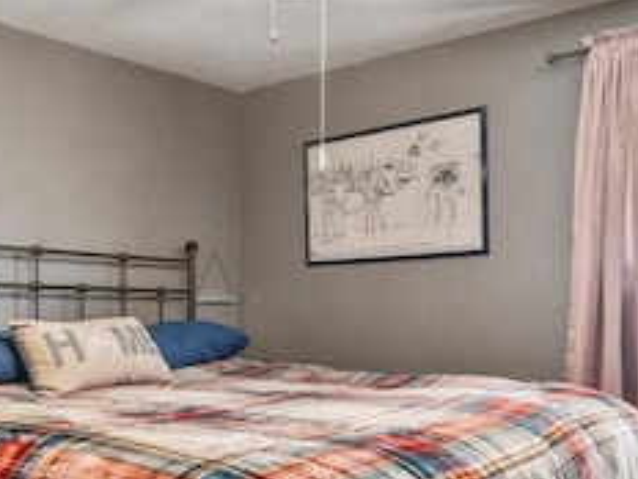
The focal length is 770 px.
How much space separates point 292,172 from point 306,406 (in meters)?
2.22

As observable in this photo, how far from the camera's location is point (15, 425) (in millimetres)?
1730

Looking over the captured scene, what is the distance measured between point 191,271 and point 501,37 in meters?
1.81

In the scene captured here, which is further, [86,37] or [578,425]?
[86,37]

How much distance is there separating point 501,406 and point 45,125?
232 cm

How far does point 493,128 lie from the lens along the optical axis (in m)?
3.68

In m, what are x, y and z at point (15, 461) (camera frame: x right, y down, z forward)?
(-0.66, 0.48, 1.55)

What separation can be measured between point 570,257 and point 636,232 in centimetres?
31

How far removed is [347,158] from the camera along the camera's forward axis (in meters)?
4.05

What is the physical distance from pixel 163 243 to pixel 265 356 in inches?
34.3

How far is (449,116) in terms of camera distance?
149 inches

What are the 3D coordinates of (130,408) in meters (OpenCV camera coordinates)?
(-0.55, 0.49, 2.14)

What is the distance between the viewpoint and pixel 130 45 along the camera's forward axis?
12.0 feet

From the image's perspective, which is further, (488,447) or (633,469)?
(633,469)

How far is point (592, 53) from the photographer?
3.39m

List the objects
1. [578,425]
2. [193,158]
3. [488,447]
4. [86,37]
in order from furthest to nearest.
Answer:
1. [193,158]
2. [86,37]
3. [578,425]
4. [488,447]

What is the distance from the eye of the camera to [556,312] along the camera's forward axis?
11.4 feet

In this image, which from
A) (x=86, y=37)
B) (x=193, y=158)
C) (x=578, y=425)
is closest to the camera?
(x=578, y=425)

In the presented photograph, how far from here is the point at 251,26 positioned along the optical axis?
11.6 feet

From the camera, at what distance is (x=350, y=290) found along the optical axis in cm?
403

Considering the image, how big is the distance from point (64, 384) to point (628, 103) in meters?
2.36

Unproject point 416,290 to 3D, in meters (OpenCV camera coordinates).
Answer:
(0.43, 0.26, 3.84)
